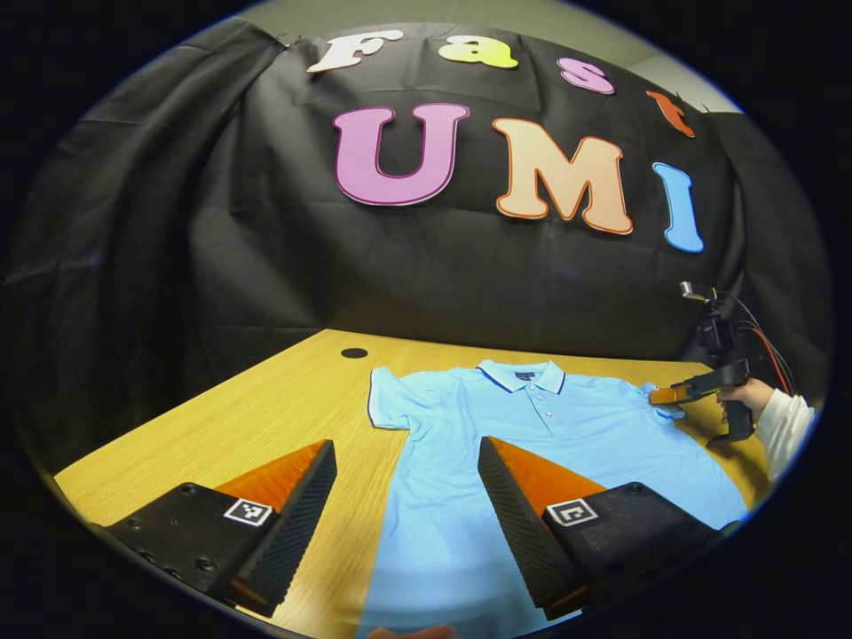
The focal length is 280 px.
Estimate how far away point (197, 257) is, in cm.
59.8
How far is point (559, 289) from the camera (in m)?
0.548
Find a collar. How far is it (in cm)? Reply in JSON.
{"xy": [548, 380], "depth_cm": 44.4}
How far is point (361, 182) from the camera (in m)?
0.539
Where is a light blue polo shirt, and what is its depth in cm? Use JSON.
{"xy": [583, 420], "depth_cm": 32.6}
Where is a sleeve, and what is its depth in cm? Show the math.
Pixel: (401, 396)
Edge pixels: (368, 396), (434, 403)
Apparent span = √((434 - 368)² + (403 - 396)²) = 66 px
True span ≈ 9.1 cm
Depth = focal length · true span / apparent span = 280 · 9.1 / 66 = 38.6 cm
